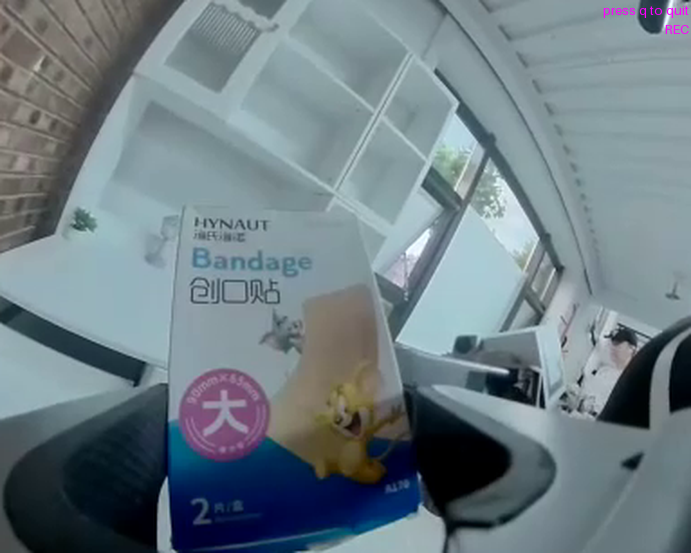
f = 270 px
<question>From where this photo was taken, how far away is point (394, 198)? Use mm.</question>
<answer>1066</answer>
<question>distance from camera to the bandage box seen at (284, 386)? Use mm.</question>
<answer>97</answer>
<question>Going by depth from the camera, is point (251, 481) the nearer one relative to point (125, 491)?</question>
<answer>nope</answer>
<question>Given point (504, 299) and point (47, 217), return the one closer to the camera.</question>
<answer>point (47, 217)</answer>
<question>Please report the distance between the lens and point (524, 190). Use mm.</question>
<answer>2551</answer>
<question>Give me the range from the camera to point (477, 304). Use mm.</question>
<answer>2646</answer>
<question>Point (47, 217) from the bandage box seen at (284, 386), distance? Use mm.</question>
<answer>1074</answer>
